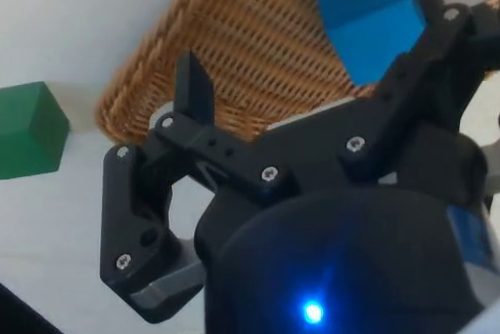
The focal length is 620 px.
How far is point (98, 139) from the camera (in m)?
0.518
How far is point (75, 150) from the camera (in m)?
0.528
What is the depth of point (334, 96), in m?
0.455
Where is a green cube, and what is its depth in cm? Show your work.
Location: (19, 127)
Endpoints: (10, 87), (24, 175)
Span in pixels = sqrt((24 - 10)**2 + (175 - 87)**2) = 89 px
Actual span ~ 6.7 cm
Depth = focal length * actual span / span in pixels = 620 * 6.7 / 89 = 46.7 cm
